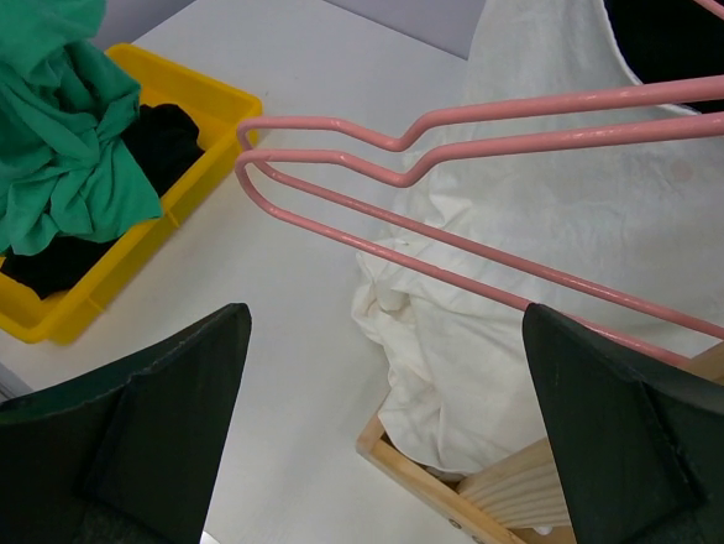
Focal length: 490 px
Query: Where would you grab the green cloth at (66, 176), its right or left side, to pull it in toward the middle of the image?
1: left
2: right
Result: 2
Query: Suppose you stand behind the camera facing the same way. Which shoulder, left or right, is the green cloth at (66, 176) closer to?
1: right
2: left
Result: 2
